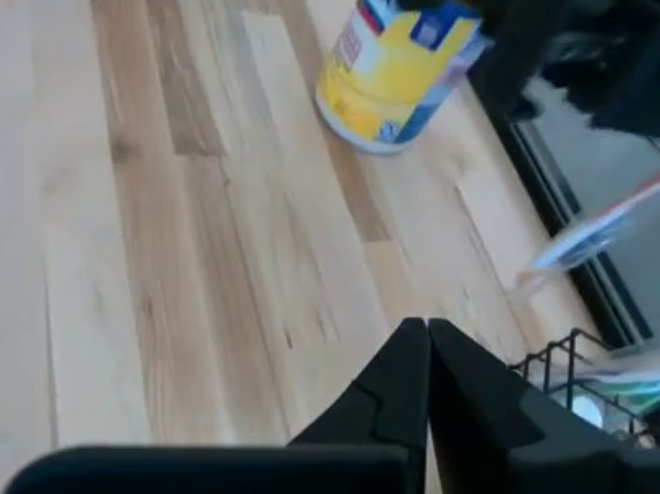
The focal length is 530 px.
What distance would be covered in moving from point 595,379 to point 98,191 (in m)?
0.34

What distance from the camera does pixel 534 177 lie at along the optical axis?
21.64 inches

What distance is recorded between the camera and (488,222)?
0.51m

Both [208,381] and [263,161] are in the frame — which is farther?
[263,161]

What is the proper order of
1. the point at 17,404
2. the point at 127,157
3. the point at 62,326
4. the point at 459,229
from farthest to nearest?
the point at 459,229 → the point at 127,157 → the point at 62,326 → the point at 17,404

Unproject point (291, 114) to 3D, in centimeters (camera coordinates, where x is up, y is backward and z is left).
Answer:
(11.9, -47.7, 3.4)

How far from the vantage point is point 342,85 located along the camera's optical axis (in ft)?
1.48

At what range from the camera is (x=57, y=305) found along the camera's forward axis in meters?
0.32

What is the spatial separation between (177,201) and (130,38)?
16.4cm

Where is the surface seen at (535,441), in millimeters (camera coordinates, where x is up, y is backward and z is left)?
(-22, -57, -23)

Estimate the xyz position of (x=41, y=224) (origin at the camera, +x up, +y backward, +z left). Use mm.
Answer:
(14, -341, 177)

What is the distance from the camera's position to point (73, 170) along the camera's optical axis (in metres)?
0.37

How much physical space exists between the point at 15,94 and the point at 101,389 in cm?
21.9

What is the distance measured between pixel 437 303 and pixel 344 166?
14.6 centimetres

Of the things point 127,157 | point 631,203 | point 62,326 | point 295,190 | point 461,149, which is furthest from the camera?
point 461,149

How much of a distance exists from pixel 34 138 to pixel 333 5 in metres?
0.36

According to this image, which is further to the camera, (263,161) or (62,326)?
(263,161)

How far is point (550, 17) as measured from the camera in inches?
6.32

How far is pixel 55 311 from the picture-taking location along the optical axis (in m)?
0.32

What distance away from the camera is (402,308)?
1.351 feet

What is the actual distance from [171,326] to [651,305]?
212.9cm

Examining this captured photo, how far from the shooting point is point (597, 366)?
0.30 metres

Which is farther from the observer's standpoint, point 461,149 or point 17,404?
point 461,149
